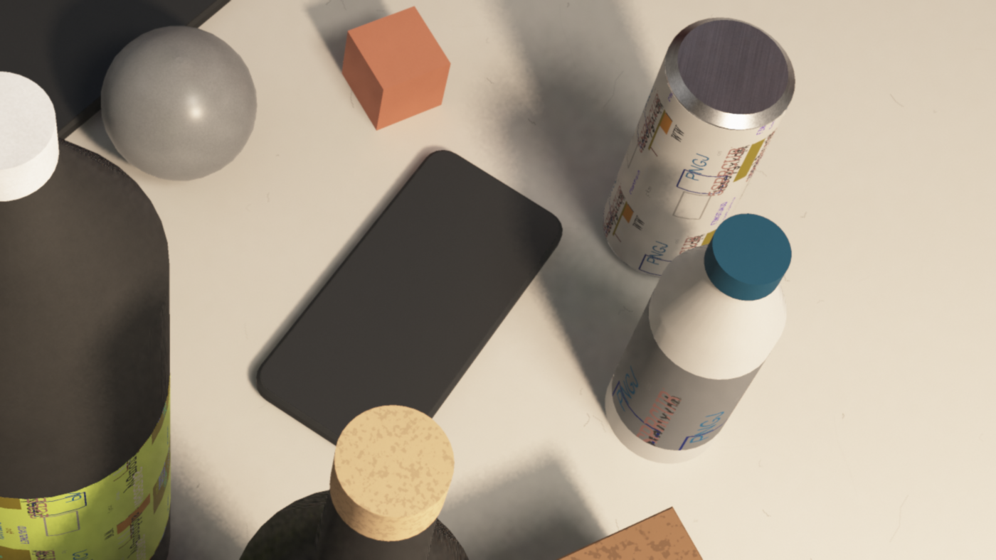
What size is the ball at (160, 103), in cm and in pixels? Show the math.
Real span ≈ 6.5 cm
Edge pixels: (101, 103), (256, 103)
Span in the image = 256 - 101 = 155 px
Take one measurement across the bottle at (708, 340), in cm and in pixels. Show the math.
Real span ≈ 5.0 cm
Edge pixels: (647, 302), (757, 371)
Span in the image = sqrt((757 - 647)^2 + (371 - 302)^2) = 130 px
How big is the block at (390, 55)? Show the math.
Real span ≈ 4.7 cm
Edge pixels: (376, 20), (414, 114)
Span in the image = sqrt((414 - 376)^2 + (114 - 20)^2) = 101 px
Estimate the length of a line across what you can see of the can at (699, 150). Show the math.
Real span ≈ 5.1 cm
Edge pixels: (639, 120), (751, 176)
Span in the image = sqrt((751 - 639)^2 + (176 - 120)^2) = 125 px
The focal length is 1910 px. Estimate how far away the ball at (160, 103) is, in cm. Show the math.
Distance from the camera = focal length * real span / span in the image = 1910 * 6.5 / 155 = 80.1 cm
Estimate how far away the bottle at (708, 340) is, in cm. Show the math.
Distance from the camera = focal length * real span / span in the image = 1910 * 5.0 / 130 = 73.5 cm
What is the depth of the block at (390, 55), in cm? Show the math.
Distance from the camera = focal length * real span / span in the image = 1910 * 4.7 / 101 = 88.9 cm
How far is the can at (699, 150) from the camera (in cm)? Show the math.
Distance from the camera = focal length * real span / span in the image = 1910 * 5.1 / 125 = 77.9 cm
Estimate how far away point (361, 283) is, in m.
0.828
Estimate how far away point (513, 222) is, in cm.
85.4
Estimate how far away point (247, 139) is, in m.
0.827
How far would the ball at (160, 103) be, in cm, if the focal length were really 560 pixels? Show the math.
Distance from the camera = focal length * real span / span in the image = 560 * 6.5 / 155 = 23.5 cm
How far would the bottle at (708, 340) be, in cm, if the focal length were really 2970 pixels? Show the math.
Distance from the camera = focal length * real span / span in the image = 2970 * 5.0 / 130 = 114.2 cm
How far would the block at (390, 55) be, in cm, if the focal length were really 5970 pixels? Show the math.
Distance from the camera = focal length * real span / span in the image = 5970 * 4.7 / 101 = 277.8 cm
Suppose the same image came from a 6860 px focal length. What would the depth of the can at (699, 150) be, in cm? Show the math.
Distance from the camera = focal length * real span / span in the image = 6860 * 5.1 / 125 = 279.9 cm
